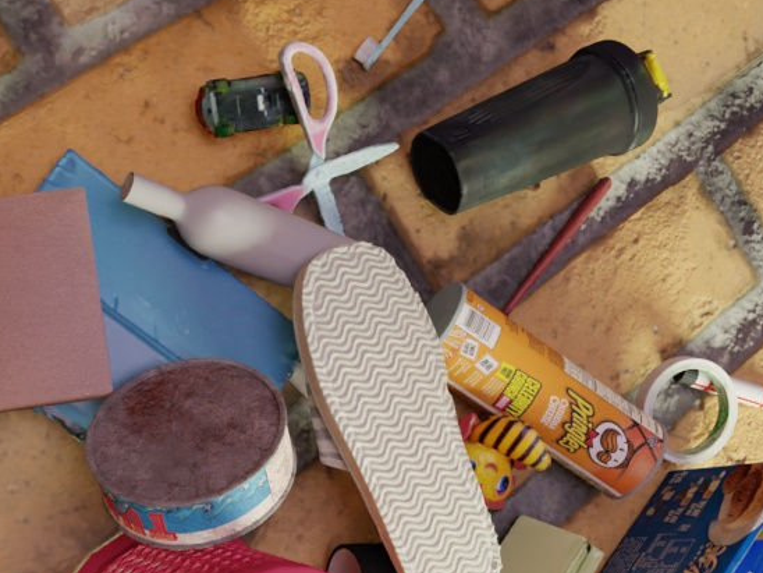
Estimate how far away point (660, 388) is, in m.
1.094
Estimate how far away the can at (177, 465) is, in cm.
82.6
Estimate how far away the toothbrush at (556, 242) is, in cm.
107.7
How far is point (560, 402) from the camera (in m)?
0.985
